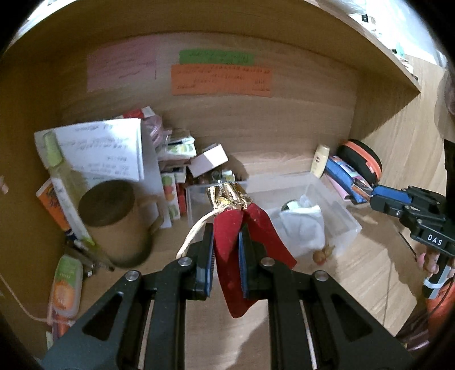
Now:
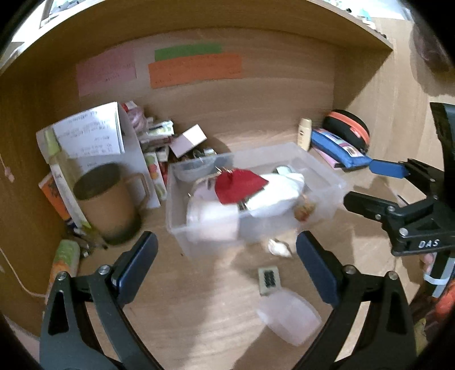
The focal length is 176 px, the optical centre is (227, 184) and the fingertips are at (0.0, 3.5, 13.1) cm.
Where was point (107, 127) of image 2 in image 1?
[124, 147]
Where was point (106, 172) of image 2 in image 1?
[116, 190]
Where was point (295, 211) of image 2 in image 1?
[315, 255]
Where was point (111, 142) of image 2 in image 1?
[128, 165]
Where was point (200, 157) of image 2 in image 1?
[218, 179]
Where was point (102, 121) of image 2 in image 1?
[118, 139]
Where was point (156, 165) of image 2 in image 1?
[173, 186]
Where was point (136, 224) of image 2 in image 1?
[147, 248]
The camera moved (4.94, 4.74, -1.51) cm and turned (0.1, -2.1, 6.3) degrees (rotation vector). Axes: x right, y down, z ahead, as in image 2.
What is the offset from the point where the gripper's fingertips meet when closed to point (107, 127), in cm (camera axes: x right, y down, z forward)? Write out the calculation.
In image 1: (124, 147)
Lens distortion: too large to triangulate
Depth ≈ 18.2 cm
Right of the camera ≈ -15.8 cm
Down from the camera ≈ -7.5 cm
Offset = (right, down, depth) - fingertips = (-15.8, -7.5, 18.2) - (0.0, 3.5, 13.1) = (-15.8, -11.0, 5.1) cm
Between the fingers? no
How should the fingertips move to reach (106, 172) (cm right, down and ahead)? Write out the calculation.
In image 1: (116, 190)
Lens distortion: too large to triangulate
Depth ≈ 22.7 cm
Right of the camera ≈ -19.1 cm
Down from the camera ≈ -1.9 cm
Offset = (right, down, depth) - fingertips = (-19.1, -1.9, 22.7) - (0.0, 3.5, 13.1) = (-19.1, -5.4, 9.6) cm
Between the fingers? no
